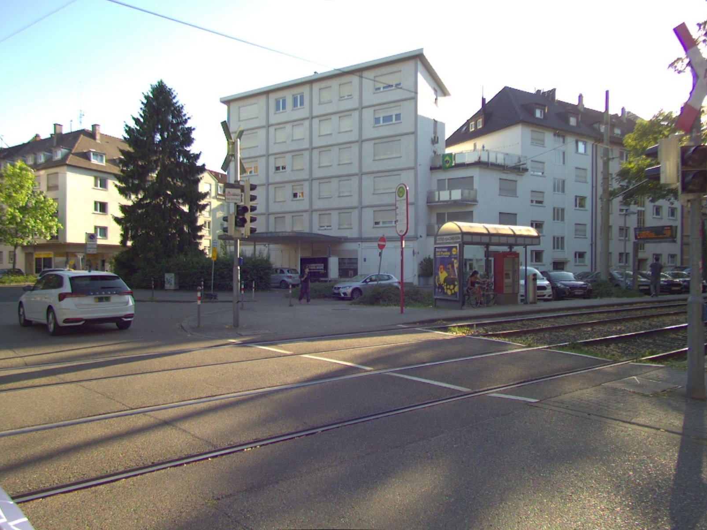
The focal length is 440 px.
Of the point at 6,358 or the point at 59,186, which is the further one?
the point at 59,186

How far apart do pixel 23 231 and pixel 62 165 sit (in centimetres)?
866

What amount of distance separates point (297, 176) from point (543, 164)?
77.7 ft

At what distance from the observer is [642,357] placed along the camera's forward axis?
26.8ft

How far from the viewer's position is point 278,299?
2486 cm

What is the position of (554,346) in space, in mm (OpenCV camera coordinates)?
(3827, 1520, 8629)

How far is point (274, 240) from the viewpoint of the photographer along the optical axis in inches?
1462

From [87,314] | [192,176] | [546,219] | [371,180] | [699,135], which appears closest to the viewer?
[699,135]

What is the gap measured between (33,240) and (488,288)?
5289 cm

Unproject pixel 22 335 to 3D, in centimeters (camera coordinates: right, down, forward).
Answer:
(-774, 160, 994)

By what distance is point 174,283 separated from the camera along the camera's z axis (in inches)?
1106

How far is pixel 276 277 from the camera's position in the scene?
33972 millimetres

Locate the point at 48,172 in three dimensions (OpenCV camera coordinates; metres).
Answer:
(-33.95, -10.01, 47.49)

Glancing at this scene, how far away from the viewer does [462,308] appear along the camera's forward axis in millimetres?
14938

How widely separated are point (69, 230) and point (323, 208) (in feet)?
93.1

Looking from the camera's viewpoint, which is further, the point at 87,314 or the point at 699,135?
the point at 87,314

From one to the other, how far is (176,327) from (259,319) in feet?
7.84

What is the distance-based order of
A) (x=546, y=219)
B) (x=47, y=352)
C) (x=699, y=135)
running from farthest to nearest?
(x=546, y=219) > (x=47, y=352) > (x=699, y=135)

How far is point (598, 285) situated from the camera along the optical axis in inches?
923

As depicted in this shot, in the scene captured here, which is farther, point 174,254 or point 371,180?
point 371,180

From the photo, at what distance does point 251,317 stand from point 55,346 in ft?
18.8

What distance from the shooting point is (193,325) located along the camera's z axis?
37.1 feet

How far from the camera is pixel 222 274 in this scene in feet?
91.5
